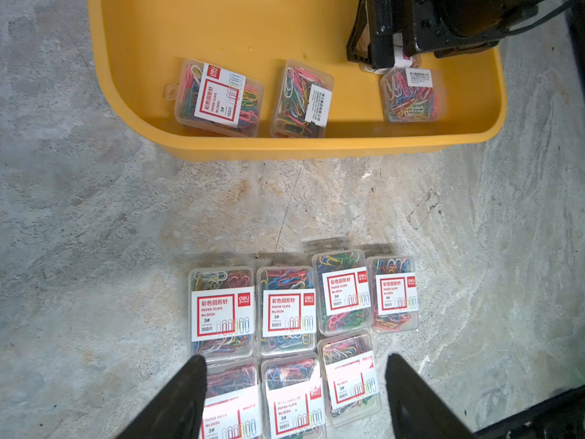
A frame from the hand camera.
how far away is the paper clips at (343, 292) from the spot at pixel (139, 342)
Reply in plain English.

A string stretched from the spot at pixel (139, 342) to the paper clips at (343, 292) would measure 17.5cm.

In terms of distance to the camera, which is greater: the paper clips at (343, 292) or the spot at pixel (386, 92)? Reply in plain English.

Comparing the spot at pixel (386, 92) and the paper clips at (343, 292), the more distant object is the spot at pixel (386, 92).

From where the camera stands, is the spot at pixel (341, 114) or the spot at pixel (31, 218) closer? Reply in plain English.

Between the spot at pixel (341, 114) and the spot at pixel (31, 218), the one closer to the camera is the spot at pixel (31, 218).

What is the depth value of the spot at pixel (139, 342)? Reply in plain English.

The distance between the lens and the spot at pixel (139, 342) is 19.9cm.

Determine whether the spot at pixel (57, 207) or the spot at pixel (478, 175) is closer to the camera. Reply in plain English.

Between the spot at pixel (57, 207) and the spot at pixel (478, 175), the one that comes first in depth is the spot at pixel (57, 207).

What depth would a depth sensor at the camera report for the spot at pixel (402, 17)? Reply in plain English.

The camera is separated from the spot at pixel (402, 17) by 20.0cm.

What is the direct line distance between the spot at pixel (386, 92) and the spot at pixel (402, 17)? Reply in plain English.

The straight-line distance between the spot at pixel (386, 92) and the spot at pixel (402, 17) is 8.5cm.

